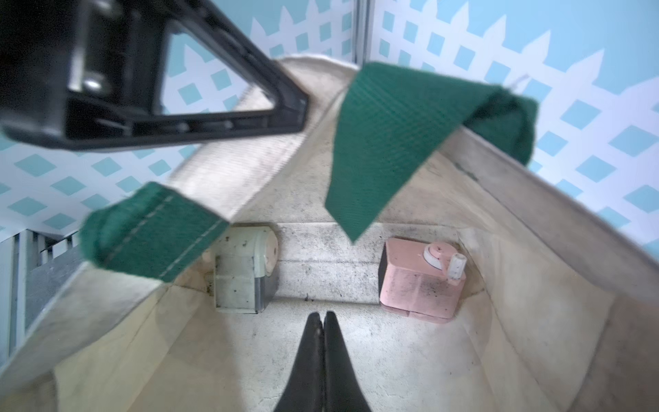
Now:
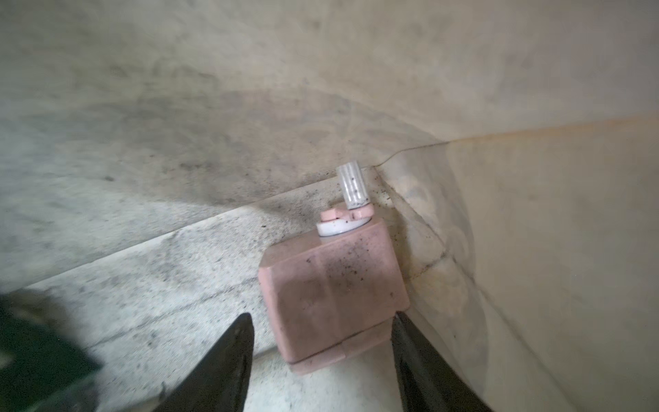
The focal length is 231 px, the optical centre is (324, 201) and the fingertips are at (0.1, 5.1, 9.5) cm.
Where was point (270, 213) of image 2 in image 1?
[386, 231]
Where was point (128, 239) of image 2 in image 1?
[325, 218]
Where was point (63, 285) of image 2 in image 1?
[288, 227]
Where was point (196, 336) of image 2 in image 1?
[327, 279]
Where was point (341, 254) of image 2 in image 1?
[433, 281]
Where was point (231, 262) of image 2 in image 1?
[357, 248]
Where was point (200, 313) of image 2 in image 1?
[333, 268]
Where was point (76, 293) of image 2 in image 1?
[290, 233]
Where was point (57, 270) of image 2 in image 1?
[293, 221]
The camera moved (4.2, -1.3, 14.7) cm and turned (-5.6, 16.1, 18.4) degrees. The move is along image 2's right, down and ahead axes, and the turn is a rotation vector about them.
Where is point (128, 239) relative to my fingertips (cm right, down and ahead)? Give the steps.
Match in image 1: (325, 218)
Lens distortion: small
Corrected for the turn = (325, 218) rotated by (5.6, -16.1, -18.4) degrees = (262, 205)
Shift in x = 262 - 128 = 134 px
Pixels from centre = 262 - 324 = -62 px
Depth = (focal length · move right - pixels from centre · move ahead) / shift = (231 · 4.2 - (-62) · 14.7) / 134 = (970.2 - (-911.4)) / 134 = 1881.6 / 134 = 14.0 cm
Right of the camera = (x - centre x) · depth / focal length = (128 - 324) · 14.0 / 231 = -11.9 cm
Down from the camera = (y - centre y) · depth / focal length = (239 - 201) · 14.0 / 231 = 2.3 cm
From the fingertips = (right, down, depth) - fingertips = (-11.9, 2.3, 14.0) - (0.1, 5.1, 9.5) = (-12.0, -2.8, 4.5) cm
Would the fingertips close on that exact spot? no
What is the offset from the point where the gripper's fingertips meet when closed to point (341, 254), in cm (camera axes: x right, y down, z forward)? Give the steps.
Match in image 1: (433, 281)
Lens distortion: small, but non-square pixels can throw off triangulation
Estimated depth ≈ 10.9 cm
Right of the camera ≈ 0.8 cm
Down from the camera ≈ 2.3 cm
From the fingertips = (right, down, depth) - fingertips = (0.8, 2.3, 10.9) - (0.1, 5.1, 9.5) = (0.7, -2.8, 1.4) cm
Would the fingertips close on that exact spot? no
